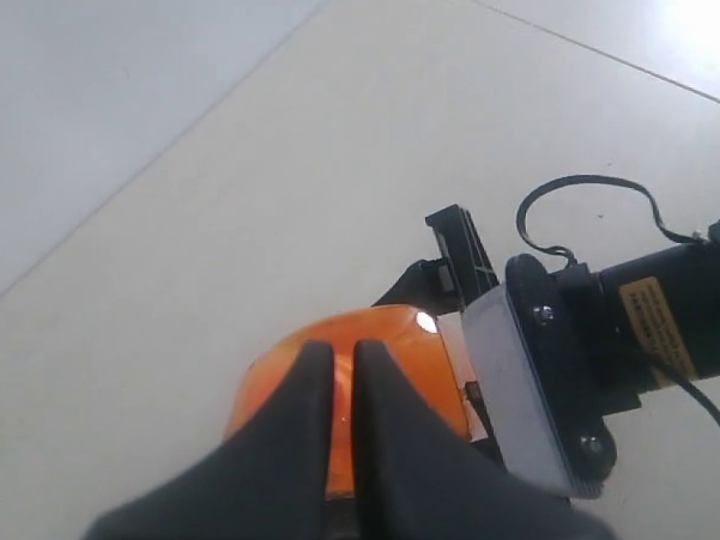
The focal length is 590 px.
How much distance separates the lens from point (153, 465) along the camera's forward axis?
1.480 ft

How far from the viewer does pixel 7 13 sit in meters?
0.38

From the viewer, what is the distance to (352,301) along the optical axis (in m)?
0.50

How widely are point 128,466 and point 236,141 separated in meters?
0.32

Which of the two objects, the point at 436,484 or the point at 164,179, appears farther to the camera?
the point at 164,179

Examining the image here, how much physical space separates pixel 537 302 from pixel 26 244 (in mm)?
461

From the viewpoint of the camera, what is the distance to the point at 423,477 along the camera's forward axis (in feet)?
0.22

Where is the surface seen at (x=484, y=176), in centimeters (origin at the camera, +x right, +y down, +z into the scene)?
(11.6, -8.7, 54.9)

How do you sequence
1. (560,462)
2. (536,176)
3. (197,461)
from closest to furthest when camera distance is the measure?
(560,462)
(197,461)
(536,176)

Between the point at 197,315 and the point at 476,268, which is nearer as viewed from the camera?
the point at 476,268

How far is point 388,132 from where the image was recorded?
582mm

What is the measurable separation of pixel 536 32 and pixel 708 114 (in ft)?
0.62

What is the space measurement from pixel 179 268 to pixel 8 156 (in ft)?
0.52

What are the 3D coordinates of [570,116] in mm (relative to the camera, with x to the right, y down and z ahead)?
(204, -149, 574)

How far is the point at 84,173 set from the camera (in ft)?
1.69

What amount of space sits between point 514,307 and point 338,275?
31.8cm

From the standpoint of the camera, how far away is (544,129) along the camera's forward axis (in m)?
0.57

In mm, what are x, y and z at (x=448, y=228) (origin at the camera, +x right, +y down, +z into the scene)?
(43, -21, 289)

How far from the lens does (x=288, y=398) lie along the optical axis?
90 mm

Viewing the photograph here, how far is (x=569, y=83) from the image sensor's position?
1.948ft

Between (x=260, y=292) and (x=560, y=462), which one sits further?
(x=260, y=292)

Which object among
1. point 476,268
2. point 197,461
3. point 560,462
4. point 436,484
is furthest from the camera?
point 197,461

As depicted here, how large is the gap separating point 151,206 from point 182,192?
0.105ft
